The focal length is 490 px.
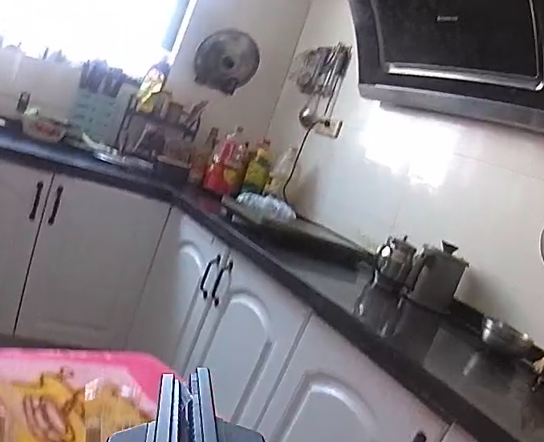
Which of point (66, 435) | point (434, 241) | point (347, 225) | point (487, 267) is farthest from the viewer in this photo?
point (347, 225)

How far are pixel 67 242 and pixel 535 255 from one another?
1.39m

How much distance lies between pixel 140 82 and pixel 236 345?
132.8cm

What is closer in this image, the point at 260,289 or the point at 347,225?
the point at 260,289

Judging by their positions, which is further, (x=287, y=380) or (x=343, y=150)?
(x=343, y=150)

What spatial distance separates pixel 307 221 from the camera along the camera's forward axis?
71.00 inches

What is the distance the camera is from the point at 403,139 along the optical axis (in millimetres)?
1658

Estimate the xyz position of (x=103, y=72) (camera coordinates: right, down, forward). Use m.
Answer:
(-0.680, -0.640, 1.935)

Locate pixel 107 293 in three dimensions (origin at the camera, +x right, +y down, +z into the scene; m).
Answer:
(-0.559, 0.243, 1.609)

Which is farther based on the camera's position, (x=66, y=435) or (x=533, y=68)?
(x=533, y=68)

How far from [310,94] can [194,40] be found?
561 mm

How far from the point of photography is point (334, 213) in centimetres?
185.2

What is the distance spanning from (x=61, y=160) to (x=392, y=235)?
108.4cm

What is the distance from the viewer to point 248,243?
119.8 cm

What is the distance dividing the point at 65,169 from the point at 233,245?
60.5 centimetres

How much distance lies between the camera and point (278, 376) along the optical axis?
3.294 ft

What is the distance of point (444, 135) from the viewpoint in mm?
1512

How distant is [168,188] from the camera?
1.64 metres

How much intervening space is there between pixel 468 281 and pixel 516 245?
0.583 feet

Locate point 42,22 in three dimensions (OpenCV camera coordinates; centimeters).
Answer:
(-92.9, -87.8, 182.5)

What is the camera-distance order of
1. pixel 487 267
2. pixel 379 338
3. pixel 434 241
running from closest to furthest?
pixel 379 338 → pixel 487 267 → pixel 434 241

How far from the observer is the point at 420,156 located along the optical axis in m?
1.58

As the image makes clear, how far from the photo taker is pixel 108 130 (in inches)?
77.93
